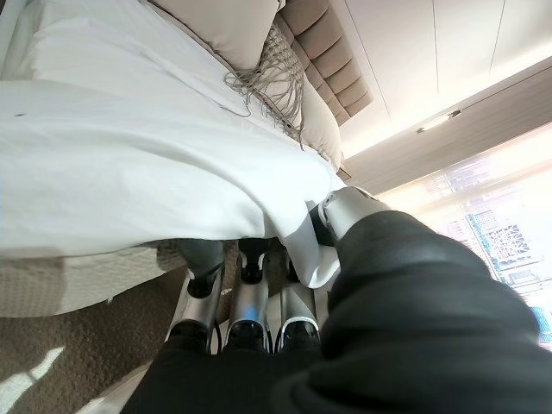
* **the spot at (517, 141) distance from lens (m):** 2.17
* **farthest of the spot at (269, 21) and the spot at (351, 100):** spot at (351, 100)
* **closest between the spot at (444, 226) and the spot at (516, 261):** spot at (516, 261)
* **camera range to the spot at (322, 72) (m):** 1.62
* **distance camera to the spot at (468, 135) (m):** 2.34
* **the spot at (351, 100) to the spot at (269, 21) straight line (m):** 0.98
